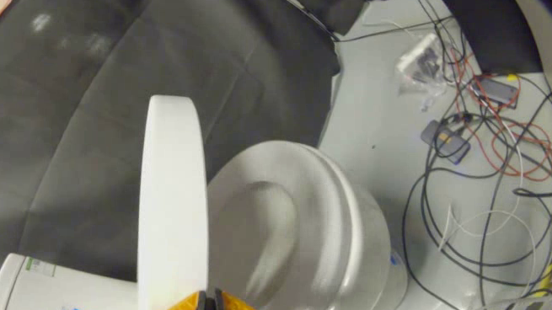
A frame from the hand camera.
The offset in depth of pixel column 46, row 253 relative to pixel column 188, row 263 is 338 mm.
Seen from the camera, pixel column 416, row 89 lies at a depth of 611 mm.
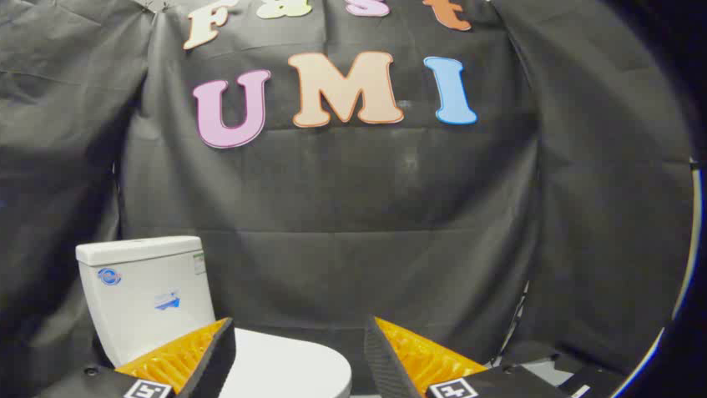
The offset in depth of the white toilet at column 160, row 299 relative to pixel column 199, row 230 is -333 mm.
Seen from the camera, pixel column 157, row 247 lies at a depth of 499 mm.
